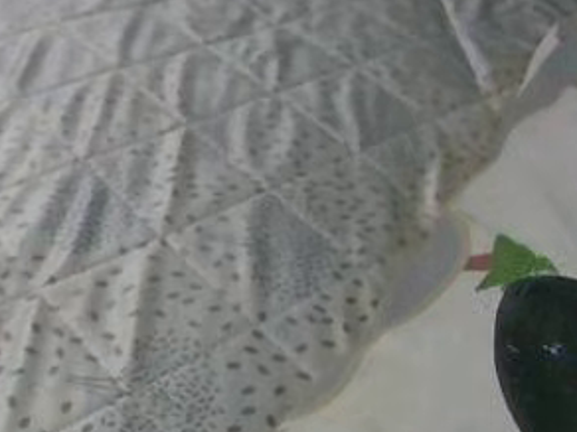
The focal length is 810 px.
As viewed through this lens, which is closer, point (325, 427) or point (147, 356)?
point (325, 427)

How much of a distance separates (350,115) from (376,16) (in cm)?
18.1

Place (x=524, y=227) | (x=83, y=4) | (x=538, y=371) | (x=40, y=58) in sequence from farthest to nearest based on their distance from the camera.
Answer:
(x=83, y=4), (x=40, y=58), (x=524, y=227), (x=538, y=371)

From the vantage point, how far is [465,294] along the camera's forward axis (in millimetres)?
403

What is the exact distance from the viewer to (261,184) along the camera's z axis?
0.61m

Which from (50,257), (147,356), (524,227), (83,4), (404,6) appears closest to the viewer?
(524,227)

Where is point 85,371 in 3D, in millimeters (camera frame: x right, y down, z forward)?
(-120, 93, 461)

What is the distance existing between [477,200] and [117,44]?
1.288 feet

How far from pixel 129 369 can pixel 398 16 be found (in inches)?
20.45

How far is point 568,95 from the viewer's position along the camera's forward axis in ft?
1.74

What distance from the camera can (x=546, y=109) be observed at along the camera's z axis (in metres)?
0.53

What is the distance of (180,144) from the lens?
633mm

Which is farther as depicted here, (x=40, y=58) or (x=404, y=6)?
(x=404, y=6)

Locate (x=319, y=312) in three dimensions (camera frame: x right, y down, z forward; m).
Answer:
(0.019, 0.064, 0.528)

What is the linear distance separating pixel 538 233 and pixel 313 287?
0.17 meters

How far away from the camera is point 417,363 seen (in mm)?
380

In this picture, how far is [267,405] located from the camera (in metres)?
0.47

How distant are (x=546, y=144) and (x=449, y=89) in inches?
11.29

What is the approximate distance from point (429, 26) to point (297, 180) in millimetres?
302

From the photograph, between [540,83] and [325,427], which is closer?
[325,427]

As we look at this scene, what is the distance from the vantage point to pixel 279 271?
550mm

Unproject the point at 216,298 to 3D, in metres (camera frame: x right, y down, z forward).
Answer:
(-0.048, 0.055, 0.521)

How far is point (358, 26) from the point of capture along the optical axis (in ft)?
2.68
